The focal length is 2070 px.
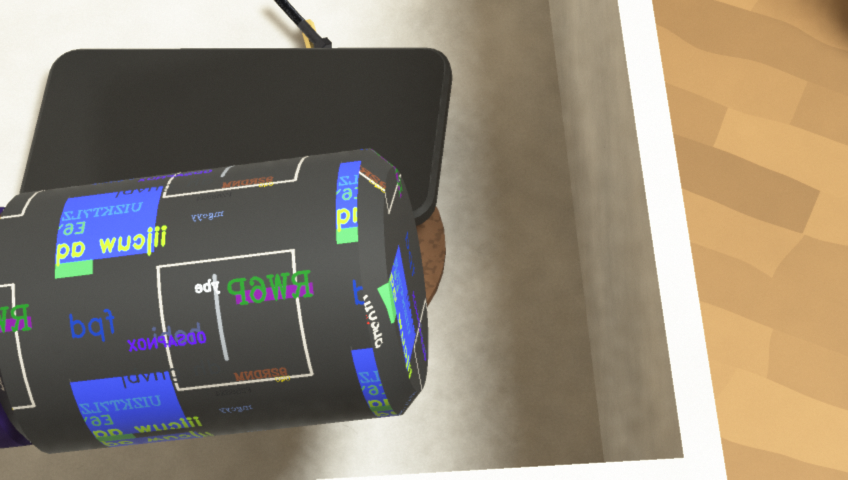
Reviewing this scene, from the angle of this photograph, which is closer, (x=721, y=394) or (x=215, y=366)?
(x=215, y=366)

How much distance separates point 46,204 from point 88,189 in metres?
0.01

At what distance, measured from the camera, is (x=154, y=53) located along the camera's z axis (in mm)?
752

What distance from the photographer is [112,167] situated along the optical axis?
0.73m

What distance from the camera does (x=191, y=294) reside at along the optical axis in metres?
0.55

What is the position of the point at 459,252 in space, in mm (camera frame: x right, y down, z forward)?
(12, 4, 722)

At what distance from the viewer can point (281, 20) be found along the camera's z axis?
0.78 m

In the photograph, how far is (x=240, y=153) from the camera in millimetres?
723

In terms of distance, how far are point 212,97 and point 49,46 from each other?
79 mm

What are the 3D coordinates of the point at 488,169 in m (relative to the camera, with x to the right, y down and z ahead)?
(0.023, -0.025, 0.742)

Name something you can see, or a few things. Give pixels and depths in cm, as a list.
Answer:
- phone (239, 112): 73.2 cm

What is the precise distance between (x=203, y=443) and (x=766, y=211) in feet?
0.71

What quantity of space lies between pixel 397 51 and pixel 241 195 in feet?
0.60

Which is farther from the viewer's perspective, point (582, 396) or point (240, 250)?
point (582, 396)

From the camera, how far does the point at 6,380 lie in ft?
1.85

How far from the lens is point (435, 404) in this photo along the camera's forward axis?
0.69 meters

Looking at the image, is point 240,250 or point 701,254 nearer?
point 240,250

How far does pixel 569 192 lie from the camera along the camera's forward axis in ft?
2.41
